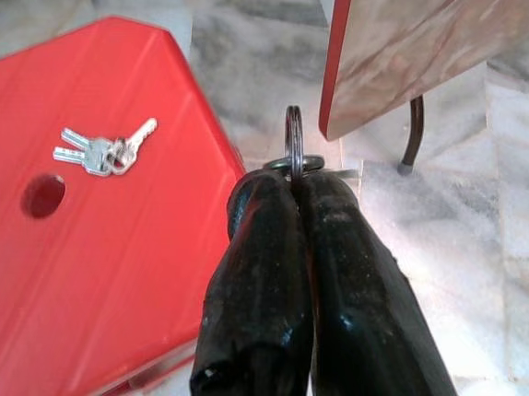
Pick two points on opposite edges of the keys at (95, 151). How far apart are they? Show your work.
Real size ~ 6.4 cm
Endpoints: (53, 156), (139, 146)
Size in pixels = sqrt((139 - 53)**2 + (156 - 146)**2) = 87 px
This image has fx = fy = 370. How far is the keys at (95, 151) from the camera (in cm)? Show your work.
Depth = focal length * real size / size in pixels = 370 * 6.4 / 87 = 27.2 cm
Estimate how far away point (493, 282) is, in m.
0.663
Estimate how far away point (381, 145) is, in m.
0.754
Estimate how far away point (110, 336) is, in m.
0.228
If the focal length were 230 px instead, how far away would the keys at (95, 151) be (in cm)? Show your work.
Depth = focal length * real size / size in pixels = 230 * 6.4 / 87 = 16.9 cm
